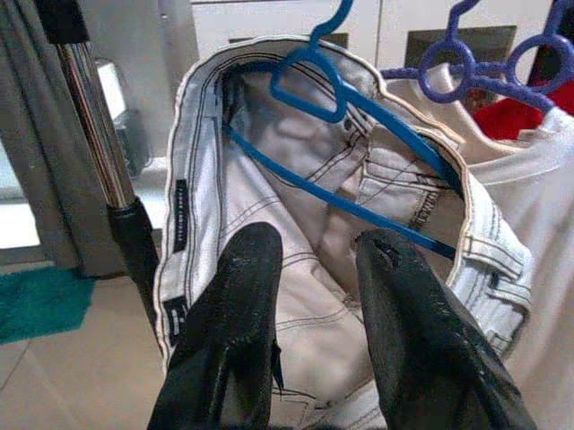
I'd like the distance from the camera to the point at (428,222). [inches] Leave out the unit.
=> 8.7
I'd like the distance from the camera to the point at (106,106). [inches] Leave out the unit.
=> 9.5
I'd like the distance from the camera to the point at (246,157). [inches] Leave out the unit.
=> 11.2
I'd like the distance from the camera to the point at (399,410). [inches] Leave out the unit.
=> 2.7
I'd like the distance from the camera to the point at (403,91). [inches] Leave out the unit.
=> 10.1
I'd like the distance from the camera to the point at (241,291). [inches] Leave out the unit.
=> 2.7
